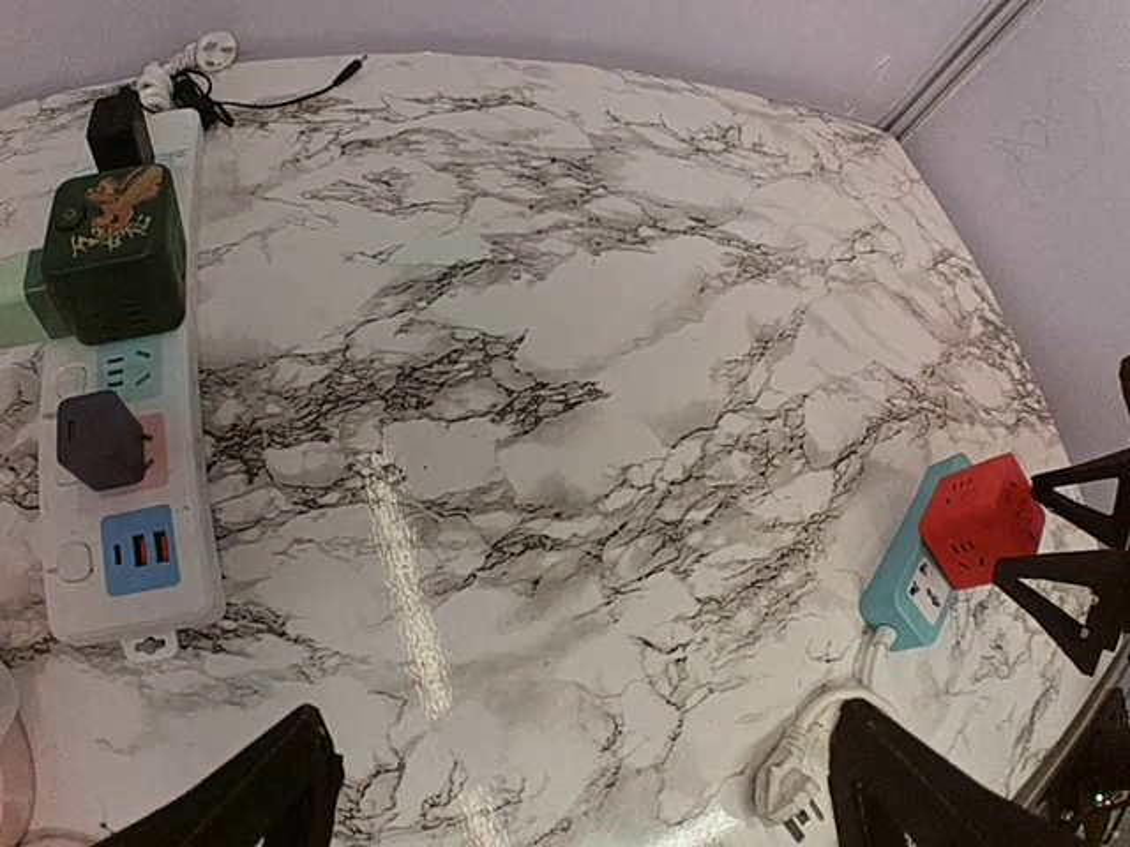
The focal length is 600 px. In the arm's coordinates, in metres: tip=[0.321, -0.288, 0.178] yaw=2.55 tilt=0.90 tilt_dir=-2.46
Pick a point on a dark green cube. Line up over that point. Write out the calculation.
Dark green cube: pixel (115, 256)
Going straight down, the gripper lands at: (448, 706)
Gap right in the picture ≈ -0.158 m
Gap up in the picture ≈ 0.148 m
Picture right, in the arm's axes = (cos(yaw), sin(yaw)) = (cos(2.55), sin(2.55)) = (-0.830, 0.558)
Picture up, in the arm's axes = (-sin(yaw), cos(yaw)) = (-0.558, -0.830)
Move = gap right × picture right + gap up × picture up = -0.158 × (-0.830, 0.558) + 0.148 × (-0.558, -0.830) = (0.049, -0.211) m
Target = tip + move = (0.321, -0.288) + (0.049, -0.211) = (0.370, -0.499) m
Length of the move = √(0.049² + (-0.211)²) = 0.217 m
Lined up before moving (within 0.02 m)? 0.217 ≥ 0.02, so no
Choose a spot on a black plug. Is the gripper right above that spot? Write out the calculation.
Black plug: pixel (105, 443)
Going straight down, the gripper lands at: (448, 706)
Gap right in the picture ≈ -0.148 m
Gap up in the picture ≈ 0.081 m
Picture right, in the arm's axes = (cos(yaw), sin(yaw)) = (cos(2.55), sin(2.55)) = (-0.830, 0.558)
Picture up, in the arm's axes = (-sin(yaw), cos(yaw)) = (-0.558, -0.830)
Move = gap right × picture right + gap up × picture up = -0.148 × (-0.830, 0.558) + 0.081 × (-0.558, -0.830) = (0.078, -0.150) m
Target = tip + move = (0.321, -0.288) + (0.078, -0.150) = (0.399, -0.438) m
Length of the move = √(0.078² + (-0.150)²) = 0.169 m
Lined up (within 0.02 m)? 0.169 ≥ 0.02, so no
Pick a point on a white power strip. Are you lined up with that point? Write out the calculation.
White power strip: pixel (133, 532)
Going straight down, the gripper lands at: (448, 706)
Gap right in the picture ≈ -0.141 m
Gap up in the picture ≈ 0.056 m
Picture right, in the arm's axes = (cos(yaw), sin(yaw)) = (cos(2.55), sin(2.55)) = (-0.830, 0.558)
Picture up, in the arm's axes = (-sin(yaw), cos(yaw)) = (-0.558, -0.830)
Move = gap right × picture right + gap up × picture up = -0.141 × (-0.830, 0.558) + 0.056 × (-0.558, -0.830) = (0.086, -0.125) m
Target = tip + move = (0.321, -0.288) + (0.086, -0.125) = (0.407, -0.413) m
Length of the move = √(0.086² + (-0.125)²) = 0.152 m
Lined up (within 0.02 m)? 0.152 ≥ 0.02, so no
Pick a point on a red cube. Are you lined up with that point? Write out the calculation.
Red cube: pixel (980, 519)
Going straight down, the gripper lands at: (448, 706)
Gap right in the picture ≈ 0.283 m
Gap up in the picture ≈ 0.081 m
Picture right, in the arm's axes = (cos(yaw), sin(yaw)) = (cos(2.55), sin(2.55)) = (-0.830, 0.558)
Picture up, in the arm's axes = (-sin(yaw), cos(yaw)) = (-0.558, -0.830)
Move = gap right × picture right + gap up × picture up = 0.283 × (-0.830, 0.558) + 0.081 × (-0.558, -0.830) = (-0.280, 0.091) m
Target = tip + move = (0.321, -0.288) + (-0.280, 0.091) = (0.041, -0.197) m
Length of the move = √((-0.280)² + 0.091²) = 0.294 m
Lined up (within 0.02 m)? 0.294 ≥ 0.02, so no
